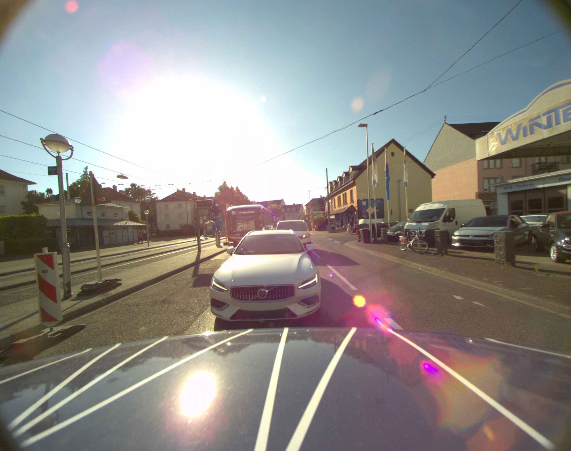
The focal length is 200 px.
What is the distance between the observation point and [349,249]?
42.5 feet

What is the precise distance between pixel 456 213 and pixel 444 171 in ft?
105

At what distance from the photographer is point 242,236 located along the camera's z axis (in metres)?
14.0

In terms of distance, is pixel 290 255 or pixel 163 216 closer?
pixel 290 255

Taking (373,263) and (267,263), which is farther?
(373,263)

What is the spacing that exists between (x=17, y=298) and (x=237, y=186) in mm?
65012

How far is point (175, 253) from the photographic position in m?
15.1

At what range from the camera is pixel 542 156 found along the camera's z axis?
7.46m

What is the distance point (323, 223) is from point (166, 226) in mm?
45980

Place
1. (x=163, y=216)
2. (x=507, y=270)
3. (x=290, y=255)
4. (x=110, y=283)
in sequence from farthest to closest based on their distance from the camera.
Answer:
(x=163, y=216) > (x=110, y=283) > (x=507, y=270) > (x=290, y=255)

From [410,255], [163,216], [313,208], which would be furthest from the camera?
[313,208]

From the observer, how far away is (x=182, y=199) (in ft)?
192

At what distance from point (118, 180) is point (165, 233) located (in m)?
41.3

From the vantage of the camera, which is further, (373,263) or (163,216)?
(163,216)

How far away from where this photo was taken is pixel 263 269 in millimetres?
3533

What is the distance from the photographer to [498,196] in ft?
56.0

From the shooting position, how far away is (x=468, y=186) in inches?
1207

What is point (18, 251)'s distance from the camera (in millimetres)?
17404

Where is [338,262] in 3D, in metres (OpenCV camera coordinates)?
(2.22, 1.52, 8.68)

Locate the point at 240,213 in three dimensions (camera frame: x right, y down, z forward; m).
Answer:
(-3.31, -1.05, 14.22)

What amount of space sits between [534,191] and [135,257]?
28.4m

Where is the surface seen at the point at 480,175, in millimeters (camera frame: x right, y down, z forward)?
(28140, -7507, 29096)

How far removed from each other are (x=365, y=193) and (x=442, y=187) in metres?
17.9
